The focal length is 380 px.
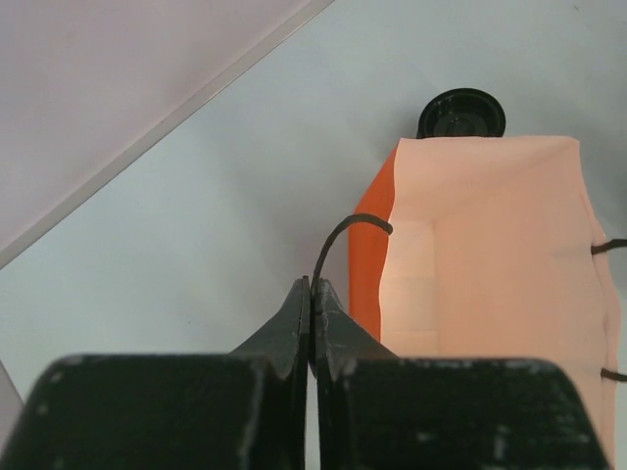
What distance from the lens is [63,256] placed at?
0.543m

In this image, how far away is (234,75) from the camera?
55.1 centimetres

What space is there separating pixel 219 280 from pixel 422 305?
0.262m

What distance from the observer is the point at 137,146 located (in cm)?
55.4

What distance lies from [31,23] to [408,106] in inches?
16.58

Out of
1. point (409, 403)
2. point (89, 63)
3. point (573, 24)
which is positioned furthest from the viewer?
point (573, 24)

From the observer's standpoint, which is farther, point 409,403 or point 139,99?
point 139,99

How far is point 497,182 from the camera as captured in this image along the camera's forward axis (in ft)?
0.933

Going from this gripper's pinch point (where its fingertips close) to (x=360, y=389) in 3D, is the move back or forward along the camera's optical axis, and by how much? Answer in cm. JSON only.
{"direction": "back", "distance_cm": 11.7}

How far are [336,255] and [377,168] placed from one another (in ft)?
0.414

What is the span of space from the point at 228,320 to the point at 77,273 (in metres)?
0.232

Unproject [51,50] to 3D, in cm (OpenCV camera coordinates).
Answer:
(-27.1, -19.2, 38.7)

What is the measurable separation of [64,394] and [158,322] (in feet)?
1.731

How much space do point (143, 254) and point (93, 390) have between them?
544mm

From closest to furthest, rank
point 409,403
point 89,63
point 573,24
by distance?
point 409,403
point 89,63
point 573,24

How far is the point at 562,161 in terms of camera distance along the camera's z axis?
0.242 metres

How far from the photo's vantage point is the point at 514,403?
0.031m

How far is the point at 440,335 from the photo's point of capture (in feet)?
1.335

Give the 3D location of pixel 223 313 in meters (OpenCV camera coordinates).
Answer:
(-0.122, 0.100, 0.503)

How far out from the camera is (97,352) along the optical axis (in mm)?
517

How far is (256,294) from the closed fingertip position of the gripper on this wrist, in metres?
0.365

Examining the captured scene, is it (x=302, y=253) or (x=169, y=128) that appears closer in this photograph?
(x=302, y=253)

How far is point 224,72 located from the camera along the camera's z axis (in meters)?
0.553

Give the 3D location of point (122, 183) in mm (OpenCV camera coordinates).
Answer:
(-279, -79, 547)

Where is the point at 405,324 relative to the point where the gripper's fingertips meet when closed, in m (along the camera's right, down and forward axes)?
(0.098, 0.076, 0.267)

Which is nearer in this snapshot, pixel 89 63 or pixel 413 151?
pixel 413 151

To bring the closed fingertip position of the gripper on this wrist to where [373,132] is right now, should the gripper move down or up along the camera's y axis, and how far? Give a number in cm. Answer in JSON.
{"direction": "up", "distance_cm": 15.9}
